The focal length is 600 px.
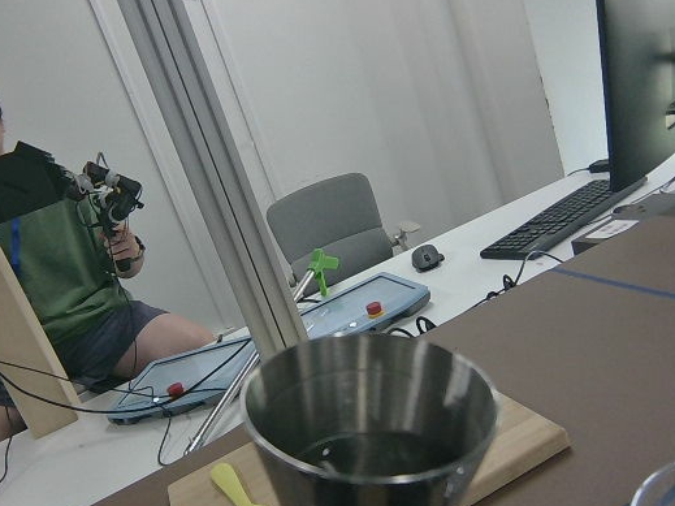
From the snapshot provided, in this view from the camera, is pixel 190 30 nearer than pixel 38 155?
Yes

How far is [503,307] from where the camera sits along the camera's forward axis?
0.805m

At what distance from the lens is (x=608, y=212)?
131.5 centimetres

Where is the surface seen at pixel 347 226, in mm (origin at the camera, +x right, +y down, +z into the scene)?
(40, -102, 2381)

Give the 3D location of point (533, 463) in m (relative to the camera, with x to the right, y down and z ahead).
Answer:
(0.161, 0.173, 0.497)

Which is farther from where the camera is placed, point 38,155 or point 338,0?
point 338,0

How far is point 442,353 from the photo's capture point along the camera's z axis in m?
0.208

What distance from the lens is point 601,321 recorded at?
68.6cm

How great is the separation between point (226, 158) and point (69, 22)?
6.601 ft

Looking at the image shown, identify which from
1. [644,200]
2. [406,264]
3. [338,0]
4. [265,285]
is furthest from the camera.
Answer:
[338,0]

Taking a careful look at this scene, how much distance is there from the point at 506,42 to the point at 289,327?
1997 mm

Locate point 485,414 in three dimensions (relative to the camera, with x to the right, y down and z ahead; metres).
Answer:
(0.046, 0.050, 0.188)

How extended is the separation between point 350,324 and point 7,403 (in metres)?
0.868

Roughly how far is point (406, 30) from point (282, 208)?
3.636 feet

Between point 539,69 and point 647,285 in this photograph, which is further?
point 539,69

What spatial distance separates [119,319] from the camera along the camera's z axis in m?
1.546

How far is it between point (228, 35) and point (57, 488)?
201.2 cm

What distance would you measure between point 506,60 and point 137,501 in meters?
2.201

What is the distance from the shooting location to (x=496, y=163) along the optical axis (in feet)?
8.756

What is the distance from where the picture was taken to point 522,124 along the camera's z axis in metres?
2.459

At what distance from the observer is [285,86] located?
2631mm

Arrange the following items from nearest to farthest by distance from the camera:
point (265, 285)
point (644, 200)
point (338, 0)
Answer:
point (265, 285) → point (644, 200) → point (338, 0)

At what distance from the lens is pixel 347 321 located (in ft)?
3.777
